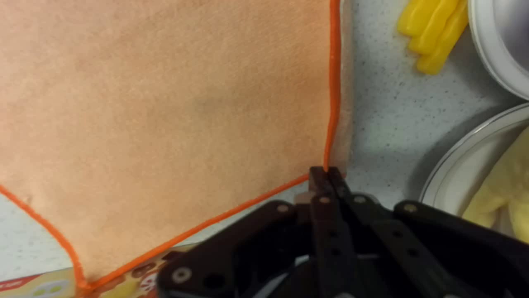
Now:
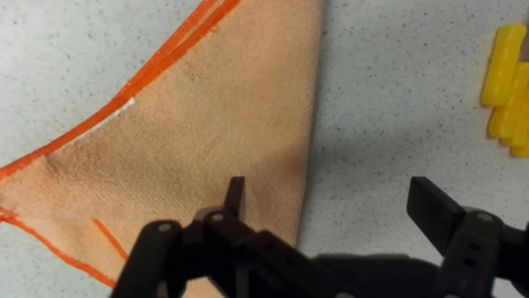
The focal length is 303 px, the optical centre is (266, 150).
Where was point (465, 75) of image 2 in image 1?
out of view
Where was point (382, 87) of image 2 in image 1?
out of view
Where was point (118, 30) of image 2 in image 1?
out of view
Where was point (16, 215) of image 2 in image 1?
out of view
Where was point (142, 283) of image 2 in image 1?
on the gripper
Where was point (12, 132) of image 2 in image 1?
out of view
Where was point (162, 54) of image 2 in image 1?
out of view
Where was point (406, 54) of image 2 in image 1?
out of view
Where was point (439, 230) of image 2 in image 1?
on the gripper
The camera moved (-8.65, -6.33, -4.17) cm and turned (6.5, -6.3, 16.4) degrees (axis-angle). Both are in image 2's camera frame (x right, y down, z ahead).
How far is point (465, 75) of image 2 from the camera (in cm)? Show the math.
In image 1: out of view, so can't triangulate
Estimated depth: about 20.9 cm
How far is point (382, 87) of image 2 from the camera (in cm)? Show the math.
In image 1: out of view, so can't triangulate
Estimated depth: about 20.4 cm
